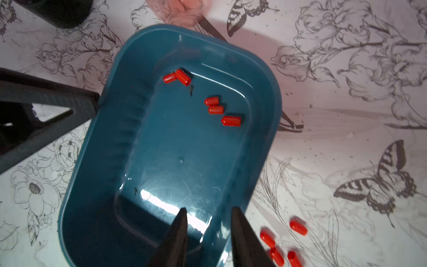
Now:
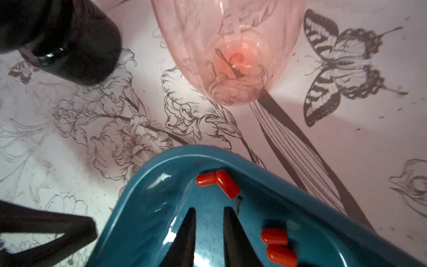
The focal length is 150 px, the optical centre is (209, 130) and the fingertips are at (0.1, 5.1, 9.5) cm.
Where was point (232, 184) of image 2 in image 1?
[186, 77]
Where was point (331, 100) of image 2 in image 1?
[241, 19]
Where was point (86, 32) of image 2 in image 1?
out of view
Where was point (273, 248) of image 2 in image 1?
[211, 106]
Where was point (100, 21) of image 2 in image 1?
out of view
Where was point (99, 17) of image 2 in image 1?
out of view
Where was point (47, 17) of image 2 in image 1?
out of view
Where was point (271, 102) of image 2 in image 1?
[207, 24]
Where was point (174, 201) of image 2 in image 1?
[149, 95]
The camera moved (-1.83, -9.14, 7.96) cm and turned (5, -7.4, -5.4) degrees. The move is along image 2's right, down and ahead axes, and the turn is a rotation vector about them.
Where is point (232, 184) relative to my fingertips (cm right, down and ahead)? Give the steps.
Same point in image 1: (186, 77)
Lens distortion: small, but non-square pixels can throw off triangulation
Depth by eye ≈ 12.2 cm
Right of the camera ≈ 1.9 cm
Down from the camera ≈ 4.1 cm
From the fingertips = (right, down, depth) − fingertips = (1.9, 4.1, 12.2) − (0.1, 5.1, 9.5) = (1.8, -1.0, 2.7) cm
Between the fingers? no
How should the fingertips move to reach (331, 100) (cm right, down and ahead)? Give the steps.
Same point in image 1: (241, 19)
Lens distortion: small
Without the rotation = (241, 19) rotated by (-5, 7.4, 5.4) degrees = (269, 38)
Parallax in x = 269 − 331 = -62 px
Pixels from centre = 269 − 209 = 60 px
Depth = (focal length × move right − pixels from centre × move ahead) ÷ parallax = (150 × (-1.83) − 60 × 7.96) ÷ (-62) = (-274.5 − 477.6) ÷ (-62) = -752.1 ÷ (-62) = 12.1 cm
Right of the camera ≈ 9.8 cm
Down from the camera ≈ -2.2 cm
From the fingertips = (right, down, depth) − fingertips = (9.8, -2.2, 12.1) − (0.1, 5.1, 9.5) = (9.7, -7.3, 2.6) cm
Between the fingers? no
